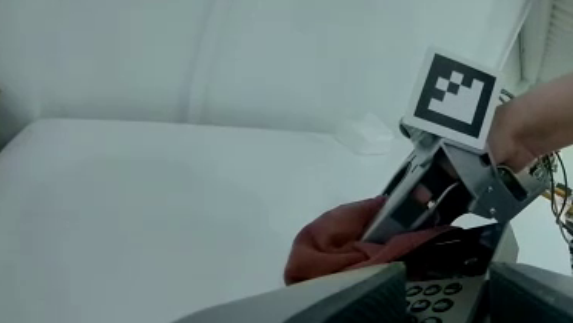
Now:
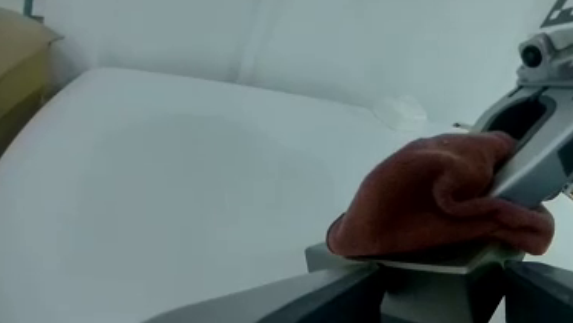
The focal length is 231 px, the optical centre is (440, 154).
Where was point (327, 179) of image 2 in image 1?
[285, 224]
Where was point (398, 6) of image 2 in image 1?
[353, 23]
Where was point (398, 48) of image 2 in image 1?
[357, 66]
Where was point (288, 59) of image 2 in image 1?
[238, 89]
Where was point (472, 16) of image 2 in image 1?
[431, 27]
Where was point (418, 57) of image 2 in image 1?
[379, 74]
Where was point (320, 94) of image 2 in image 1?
[277, 123]
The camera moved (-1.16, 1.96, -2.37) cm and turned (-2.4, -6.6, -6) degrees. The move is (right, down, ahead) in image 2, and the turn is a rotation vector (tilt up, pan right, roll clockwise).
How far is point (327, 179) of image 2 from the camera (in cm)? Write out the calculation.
In image 1: (285, 224)
Lens distortion: too large to triangulate
Depth ≈ 26.6 cm
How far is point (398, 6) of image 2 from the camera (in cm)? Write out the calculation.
In image 1: (353, 23)
Lens distortion: too large to triangulate
Depth ≈ 55.2 cm
